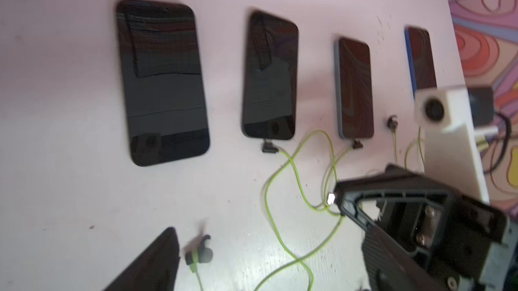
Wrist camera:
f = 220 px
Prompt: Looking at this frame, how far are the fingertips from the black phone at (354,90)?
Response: 29.3cm

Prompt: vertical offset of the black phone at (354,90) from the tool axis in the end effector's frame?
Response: down by 3.7cm

